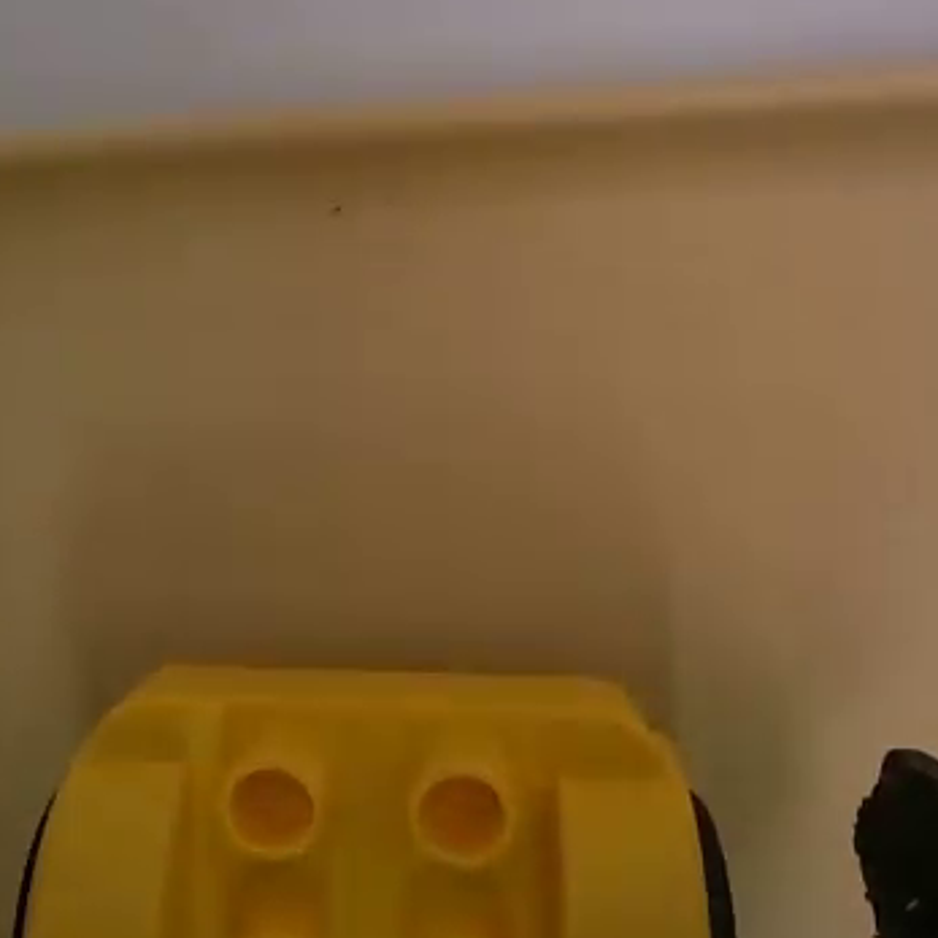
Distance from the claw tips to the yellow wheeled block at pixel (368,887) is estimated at 0.3 in.
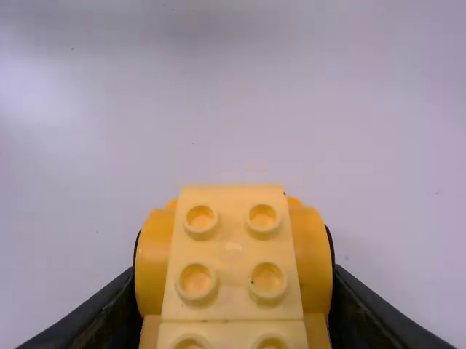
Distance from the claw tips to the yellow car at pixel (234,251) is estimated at 1.2 in.
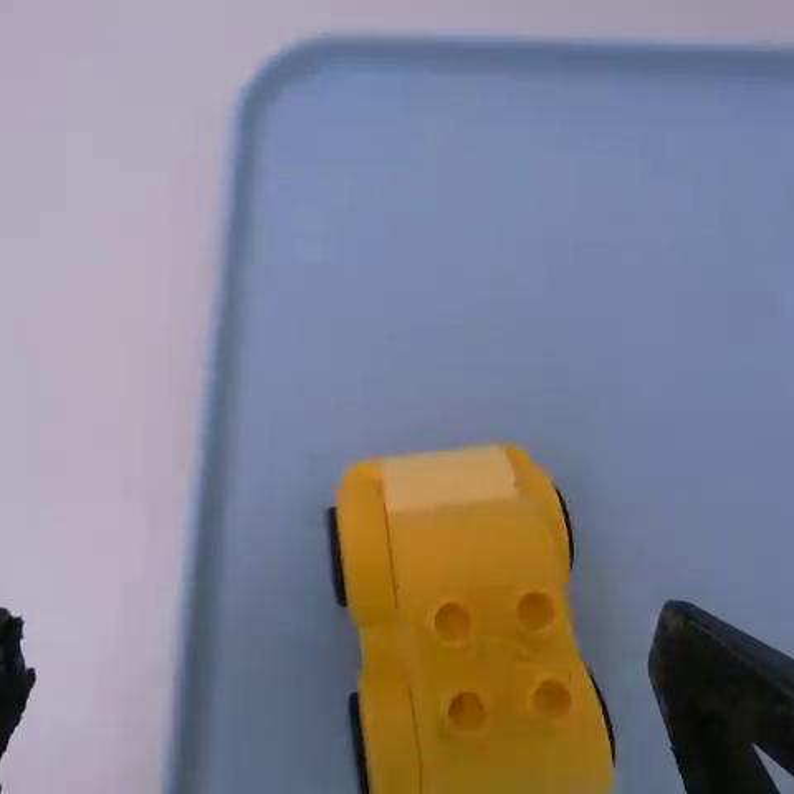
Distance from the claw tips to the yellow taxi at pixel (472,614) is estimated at 1.9 in.
